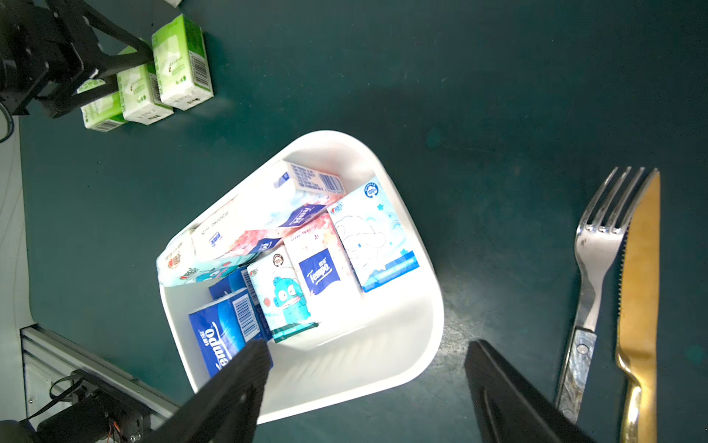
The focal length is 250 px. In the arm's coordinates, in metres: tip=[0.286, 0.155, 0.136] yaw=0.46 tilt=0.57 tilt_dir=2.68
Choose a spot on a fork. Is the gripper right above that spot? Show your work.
Fork: pixel (598, 237)
Spot straight below the gripper: (415, 281)
Error right in the picture: about 0.122 m
Error up in the picture: about 0.039 m
Picture right, in the arm's axes = (cos(yaw), sin(yaw)) = (cos(0.46), sin(0.46)) = (0.896, 0.444)
Picture up, in the arm's axes = (-sin(yaw), cos(yaw)) = (-0.444, 0.896)
Move = error right * picture right + error up * picture up = 0.122 * (0.896, 0.444) + 0.039 * (-0.444, 0.896) = (0.092, 0.089) m
Goal = tip + move = (0.286, 0.155) + (0.092, 0.089) = (0.378, 0.244) m
Distance to move = sqrt(0.092^2 + 0.089^2) = 0.128 m
Lined up (within 0.02 m)? 0.128 >= 0.02, so no
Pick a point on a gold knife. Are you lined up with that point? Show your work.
Gold knife: pixel (635, 354)
Spot straight below the gripper: (415, 281)
Error right in the picture: about 0.144 m
Error up in the picture: about -0.033 m
Picture right, in the arm's axes = (cos(yaw), sin(yaw)) = (cos(0.46), sin(0.46)) = (0.896, 0.444)
Picture up, in the arm's axes = (-sin(yaw), cos(yaw)) = (-0.444, 0.896)
Move = error right * picture right + error up * picture up = 0.144 * (0.896, 0.444) + (-0.033) * (-0.444, 0.896) = (0.144, 0.034) m
Goal = tip + move = (0.286, 0.155) + (0.144, 0.034) = (0.430, 0.189) m
Distance to move = sqrt(0.144^2 + 0.034^2) = 0.148 m
Lined up (within 0.02 m)? 0.148 >= 0.02, so no
